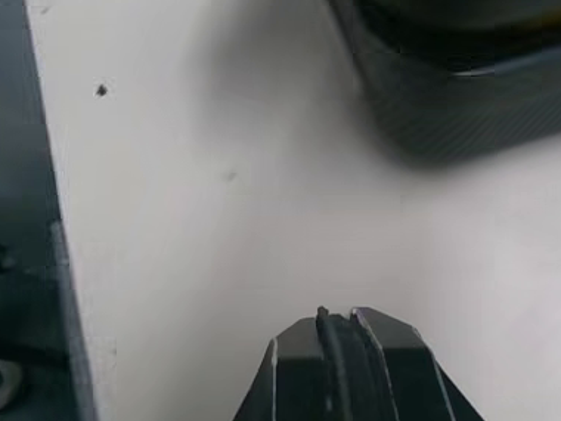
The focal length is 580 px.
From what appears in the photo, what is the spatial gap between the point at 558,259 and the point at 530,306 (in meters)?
0.010

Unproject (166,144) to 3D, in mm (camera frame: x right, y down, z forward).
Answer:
(-25, -14, 127)

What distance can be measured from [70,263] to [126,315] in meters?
0.020

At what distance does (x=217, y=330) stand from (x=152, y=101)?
58 mm

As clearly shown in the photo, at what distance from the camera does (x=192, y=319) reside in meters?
0.104

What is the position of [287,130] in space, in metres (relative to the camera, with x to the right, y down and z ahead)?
(0.001, -0.016, 0.121)

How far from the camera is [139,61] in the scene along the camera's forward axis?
141 millimetres

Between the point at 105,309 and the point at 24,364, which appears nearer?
the point at 105,309

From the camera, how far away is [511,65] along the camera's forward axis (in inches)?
3.44

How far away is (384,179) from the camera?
0.365ft

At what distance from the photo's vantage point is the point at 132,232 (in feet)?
0.386

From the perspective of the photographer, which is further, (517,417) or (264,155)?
(264,155)

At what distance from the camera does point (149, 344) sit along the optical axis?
103mm

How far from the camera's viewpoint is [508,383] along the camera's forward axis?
3.44 inches

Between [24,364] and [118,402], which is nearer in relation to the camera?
[118,402]

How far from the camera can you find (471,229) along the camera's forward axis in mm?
102

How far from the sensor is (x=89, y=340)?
0.353 feet

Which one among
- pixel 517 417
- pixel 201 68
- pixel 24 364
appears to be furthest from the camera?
pixel 24 364

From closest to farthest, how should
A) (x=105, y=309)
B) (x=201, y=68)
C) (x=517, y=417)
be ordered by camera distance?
(x=517, y=417) → (x=105, y=309) → (x=201, y=68)

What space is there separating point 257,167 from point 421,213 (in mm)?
34

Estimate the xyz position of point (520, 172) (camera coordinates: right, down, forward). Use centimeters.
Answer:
(4.4, -0.7, 10.6)

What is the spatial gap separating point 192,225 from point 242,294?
0.062 feet
